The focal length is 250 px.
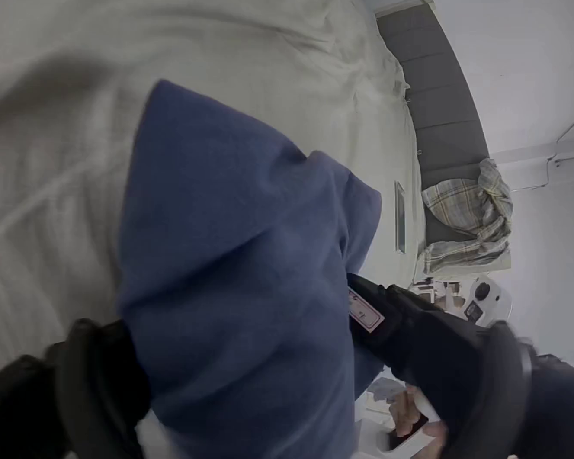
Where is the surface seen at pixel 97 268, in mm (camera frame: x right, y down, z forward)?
(-66, 16, 70)

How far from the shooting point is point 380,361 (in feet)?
0.530

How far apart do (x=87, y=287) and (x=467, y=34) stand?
175.3 centimetres

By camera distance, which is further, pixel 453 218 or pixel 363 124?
pixel 453 218

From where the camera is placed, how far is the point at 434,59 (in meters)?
0.688

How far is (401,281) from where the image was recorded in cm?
54.6

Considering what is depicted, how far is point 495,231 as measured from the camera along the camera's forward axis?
1.894ft

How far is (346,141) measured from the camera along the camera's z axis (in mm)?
274

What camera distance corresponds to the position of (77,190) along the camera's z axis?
0.064 m

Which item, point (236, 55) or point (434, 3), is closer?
point (236, 55)

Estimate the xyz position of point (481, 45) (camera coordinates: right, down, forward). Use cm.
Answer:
(120.5, -107.7, 88.8)

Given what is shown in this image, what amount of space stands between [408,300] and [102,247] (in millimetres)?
187

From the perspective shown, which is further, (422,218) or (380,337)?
(422,218)

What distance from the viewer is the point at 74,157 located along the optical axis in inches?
2.43

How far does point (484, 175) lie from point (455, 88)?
0.361 metres

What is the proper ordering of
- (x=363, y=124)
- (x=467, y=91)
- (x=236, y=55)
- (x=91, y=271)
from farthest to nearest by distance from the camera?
(x=467, y=91), (x=363, y=124), (x=236, y=55), (x=91, y=271)

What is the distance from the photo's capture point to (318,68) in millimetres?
219

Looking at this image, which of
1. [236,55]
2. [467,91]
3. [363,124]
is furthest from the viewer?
[467,91]

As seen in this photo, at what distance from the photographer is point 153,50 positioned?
80 mm

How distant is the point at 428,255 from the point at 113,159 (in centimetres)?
81.4

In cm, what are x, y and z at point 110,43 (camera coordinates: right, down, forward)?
(-7.2, -7.1, 6.2)

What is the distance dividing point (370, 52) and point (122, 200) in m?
0.619

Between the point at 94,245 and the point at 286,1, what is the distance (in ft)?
0.837
